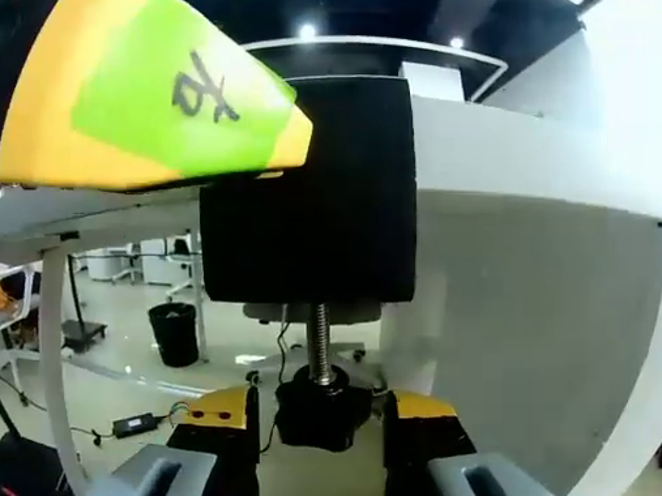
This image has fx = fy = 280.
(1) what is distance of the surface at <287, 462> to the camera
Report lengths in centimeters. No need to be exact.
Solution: 66 centimeters.
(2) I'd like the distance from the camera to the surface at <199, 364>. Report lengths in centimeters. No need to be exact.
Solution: 122 centimeters.
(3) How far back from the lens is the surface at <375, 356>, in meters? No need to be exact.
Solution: 1.31 meters.
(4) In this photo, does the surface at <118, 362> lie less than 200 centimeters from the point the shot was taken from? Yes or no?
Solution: Yes.
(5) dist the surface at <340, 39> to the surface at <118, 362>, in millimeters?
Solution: 3411 millimeters.
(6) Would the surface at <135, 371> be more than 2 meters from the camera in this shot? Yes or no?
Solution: No.
